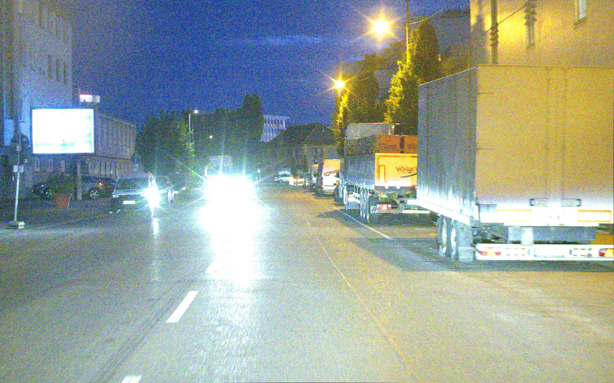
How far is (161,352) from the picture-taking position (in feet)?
30.2

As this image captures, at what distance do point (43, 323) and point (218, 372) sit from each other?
11.8 feet

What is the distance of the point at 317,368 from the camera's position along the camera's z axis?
28.2ft

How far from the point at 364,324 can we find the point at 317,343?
1.39 metres

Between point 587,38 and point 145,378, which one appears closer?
point 145,378

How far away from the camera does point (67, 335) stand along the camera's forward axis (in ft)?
34.1

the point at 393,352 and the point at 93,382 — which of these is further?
the point at 393,352

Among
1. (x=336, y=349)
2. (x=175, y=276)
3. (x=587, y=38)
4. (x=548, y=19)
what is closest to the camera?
(x=336, y=349)

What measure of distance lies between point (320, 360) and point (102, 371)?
5.75ft

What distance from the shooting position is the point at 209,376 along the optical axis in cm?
818

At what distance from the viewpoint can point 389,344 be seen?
9.83 m

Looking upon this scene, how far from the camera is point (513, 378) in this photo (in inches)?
321

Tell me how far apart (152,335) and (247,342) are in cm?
96

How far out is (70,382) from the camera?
26.5 feet

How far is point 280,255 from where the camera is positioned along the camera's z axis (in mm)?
20951

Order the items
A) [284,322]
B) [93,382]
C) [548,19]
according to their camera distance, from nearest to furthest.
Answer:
1. [93,382]
2. [284,322]
3. [548,19]

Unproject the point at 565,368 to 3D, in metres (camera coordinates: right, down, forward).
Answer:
(2.07, 1.42, 8.69)

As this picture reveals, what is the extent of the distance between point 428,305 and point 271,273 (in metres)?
4.72

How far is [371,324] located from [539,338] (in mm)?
1712

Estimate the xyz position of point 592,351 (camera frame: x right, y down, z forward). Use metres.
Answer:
(2.49, 1.41, 9.49)

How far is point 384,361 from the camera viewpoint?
8823 mm

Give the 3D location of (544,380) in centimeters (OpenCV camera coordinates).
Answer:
(179, 144, 822)

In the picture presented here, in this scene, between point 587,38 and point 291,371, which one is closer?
point 291,371
